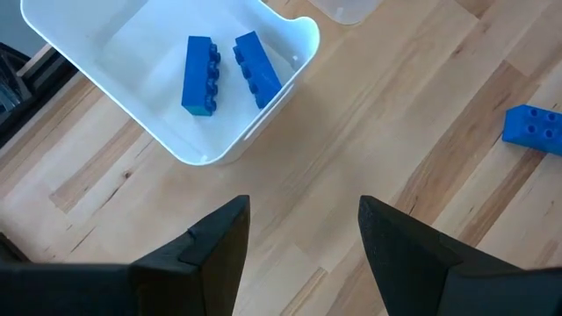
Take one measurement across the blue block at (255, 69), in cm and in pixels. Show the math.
Actual span ≈ 2.8 cm
Opposite edges: (243, 76), (270, 63)
Span in the image = √((270 − 243)² + (76 − 63)²) = 30 px
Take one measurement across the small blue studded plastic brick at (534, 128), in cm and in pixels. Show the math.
Actual span ≈ 3.5 cm
Opposite edges: (530, 147), (540, 109)
Span in the image = √((540 − 530)² + (147 − 109)²) = 39 px
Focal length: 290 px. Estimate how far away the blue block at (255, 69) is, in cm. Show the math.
Depth = focal length × actual span / span in the image = 290 × 2.8 / 30 = 27.1 cm
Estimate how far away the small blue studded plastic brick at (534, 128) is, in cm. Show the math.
Depth = focal length × actual span / span in the image = 290 × 3.5 / 39 = 26.0 cm
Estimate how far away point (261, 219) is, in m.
0.267
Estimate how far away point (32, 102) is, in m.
0.267
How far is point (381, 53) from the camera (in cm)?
28.5
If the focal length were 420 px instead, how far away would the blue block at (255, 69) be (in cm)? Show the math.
Depth = focal length × actual span / span in the image = 420 × 2.8 / 30 = 39.2 cm
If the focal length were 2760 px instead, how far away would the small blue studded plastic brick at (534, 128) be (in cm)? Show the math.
Depth = focal length × actual span / span in the image = 2760 × 3.5 / 39 = 247.7 cm
